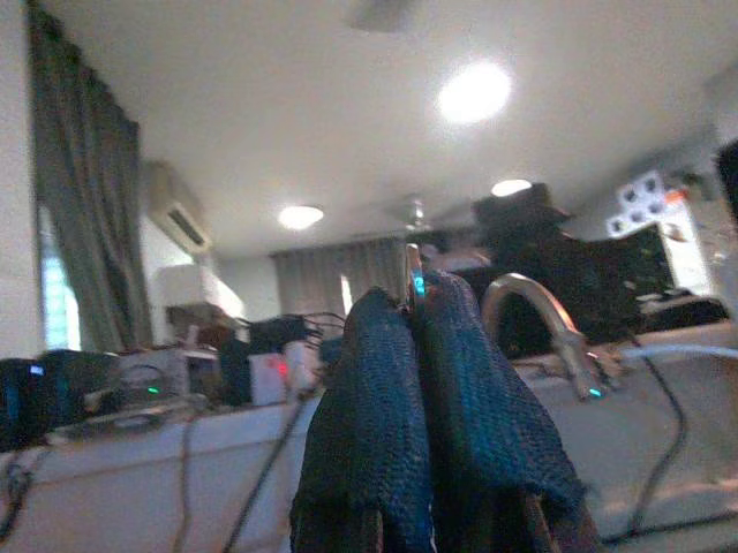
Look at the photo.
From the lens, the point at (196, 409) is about 20.3 inches away.
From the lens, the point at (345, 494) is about 2.2 inches away.
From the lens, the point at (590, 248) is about 25.9 inches away.
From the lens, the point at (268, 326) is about 23.0 inches away.
